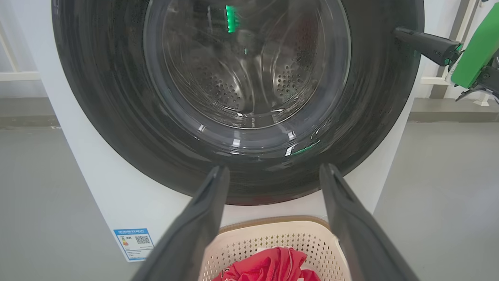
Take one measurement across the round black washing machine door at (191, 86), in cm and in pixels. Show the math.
True span ≈ 49.6 cm
Edges: (70, 86), (412, 86)
Span in pixels = 412 - 70 = 342 px
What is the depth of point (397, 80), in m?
0.349
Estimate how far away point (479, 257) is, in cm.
63.2
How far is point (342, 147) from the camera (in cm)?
40.5
